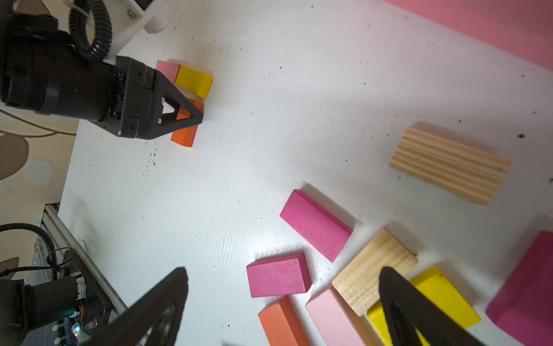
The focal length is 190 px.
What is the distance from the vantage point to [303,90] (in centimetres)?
20.3

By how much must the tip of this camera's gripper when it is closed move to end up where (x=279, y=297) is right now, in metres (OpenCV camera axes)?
(-0.001, 0.066, 0.096)

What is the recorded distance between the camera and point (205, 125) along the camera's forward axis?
26.1cm

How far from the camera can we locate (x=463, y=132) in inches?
5.57

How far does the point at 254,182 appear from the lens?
21.8cm

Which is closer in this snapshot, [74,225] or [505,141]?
[505,141]

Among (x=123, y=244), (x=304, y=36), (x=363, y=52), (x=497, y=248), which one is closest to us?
(x=497, y=248)

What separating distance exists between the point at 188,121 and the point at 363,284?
0.252 meters

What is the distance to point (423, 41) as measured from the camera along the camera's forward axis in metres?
0.159

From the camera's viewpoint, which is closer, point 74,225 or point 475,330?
point 475,330

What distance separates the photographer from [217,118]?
0.830ft

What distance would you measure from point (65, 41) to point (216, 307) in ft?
0.921

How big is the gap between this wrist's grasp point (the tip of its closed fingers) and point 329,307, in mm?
90

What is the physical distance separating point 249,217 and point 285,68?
15.9cm

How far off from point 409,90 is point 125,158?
42.9cm

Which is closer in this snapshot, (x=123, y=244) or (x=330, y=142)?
(x=330, y=142)

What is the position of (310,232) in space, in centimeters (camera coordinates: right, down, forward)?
(2.8, 5.1, 17.0)

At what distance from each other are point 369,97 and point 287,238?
0.474ft

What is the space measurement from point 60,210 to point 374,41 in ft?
2.397

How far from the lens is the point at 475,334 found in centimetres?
12.8

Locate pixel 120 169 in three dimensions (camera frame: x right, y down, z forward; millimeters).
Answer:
(-288, -1, 349)

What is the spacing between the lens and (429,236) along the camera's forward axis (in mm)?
144

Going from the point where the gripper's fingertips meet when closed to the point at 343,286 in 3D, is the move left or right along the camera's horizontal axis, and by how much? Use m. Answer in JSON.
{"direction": "right", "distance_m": 0.050}

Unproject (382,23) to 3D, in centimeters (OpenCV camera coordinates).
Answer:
(9.3, -12.3, 17.4)

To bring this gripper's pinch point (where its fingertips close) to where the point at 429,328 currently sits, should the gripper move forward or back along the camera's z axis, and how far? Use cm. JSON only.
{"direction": "back", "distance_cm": 2.9}

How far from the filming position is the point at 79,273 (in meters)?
0.359

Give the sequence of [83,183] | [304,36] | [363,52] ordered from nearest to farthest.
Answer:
[363,52] < [304,36] < [83,183]
